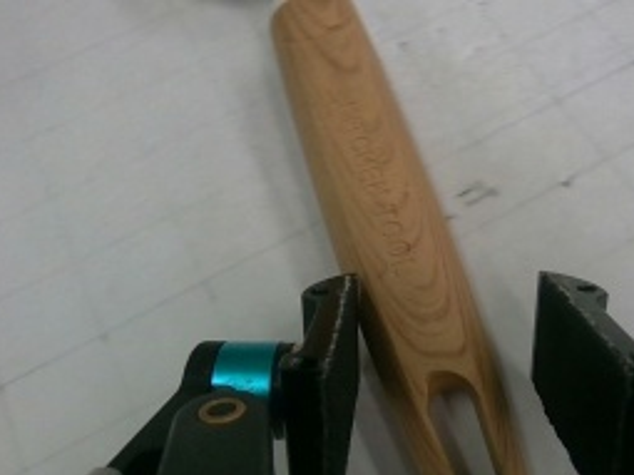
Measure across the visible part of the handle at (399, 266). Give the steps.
Physical size ~ 1.8 cm
Opposite edges: (361, 280), (454, 247)
Size in pixels = sqrt((454 - 361)**2 + (280 - 247)**2) = 99 px
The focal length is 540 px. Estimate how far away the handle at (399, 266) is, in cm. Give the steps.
Depth = focal length * physical size / size in pixels = 540 * 1.8 / 99 = 9.8 cm
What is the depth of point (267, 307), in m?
0.119
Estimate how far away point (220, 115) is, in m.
0.137
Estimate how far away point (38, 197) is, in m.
0.132
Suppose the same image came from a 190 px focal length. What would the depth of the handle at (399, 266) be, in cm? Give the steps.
Depth = focal length * physical size / size in pixels = 190 * 1.8 / 99 = 3.5 cm
